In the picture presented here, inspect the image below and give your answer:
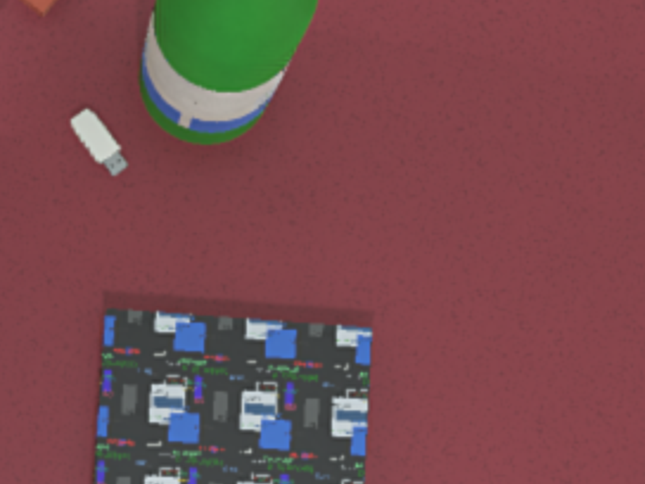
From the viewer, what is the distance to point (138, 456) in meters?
1.427

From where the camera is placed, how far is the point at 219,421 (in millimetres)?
1437

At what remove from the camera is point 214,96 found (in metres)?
1.341

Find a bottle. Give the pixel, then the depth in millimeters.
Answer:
(226, 24), 1232 millimeters

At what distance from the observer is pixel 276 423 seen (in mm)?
1442
